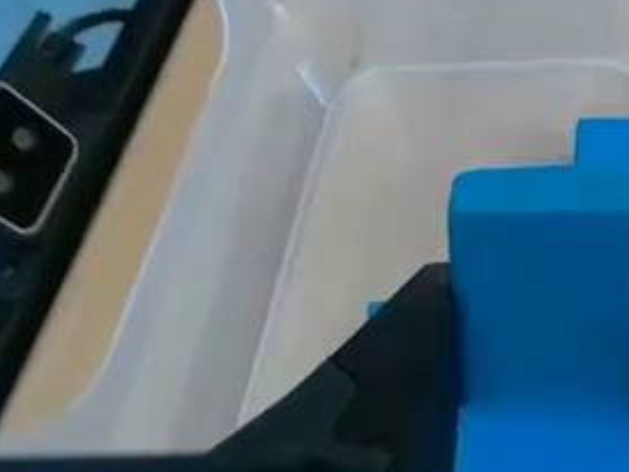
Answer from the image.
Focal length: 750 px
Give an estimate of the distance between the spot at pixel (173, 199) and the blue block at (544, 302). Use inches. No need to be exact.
8 in

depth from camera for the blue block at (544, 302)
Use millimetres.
89 mm

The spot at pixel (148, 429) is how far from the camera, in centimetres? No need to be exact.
26 cm

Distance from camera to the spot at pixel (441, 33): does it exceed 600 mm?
no

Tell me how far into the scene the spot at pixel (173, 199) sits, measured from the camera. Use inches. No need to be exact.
11 in

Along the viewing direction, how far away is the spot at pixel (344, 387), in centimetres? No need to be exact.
7 cm

